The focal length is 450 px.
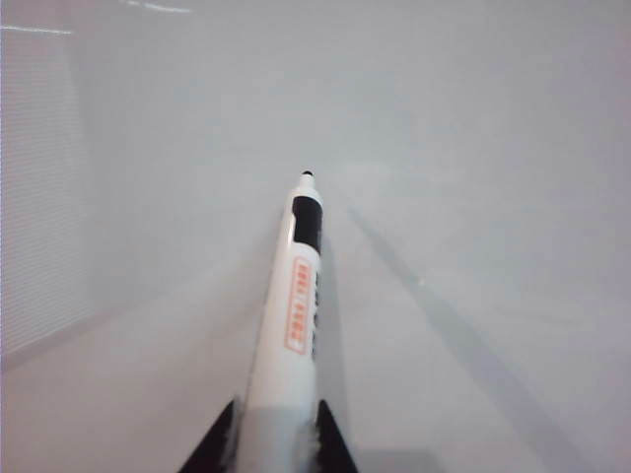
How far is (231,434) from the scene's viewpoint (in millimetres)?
92

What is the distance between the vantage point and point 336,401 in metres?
0.23

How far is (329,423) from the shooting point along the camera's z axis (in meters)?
0.09
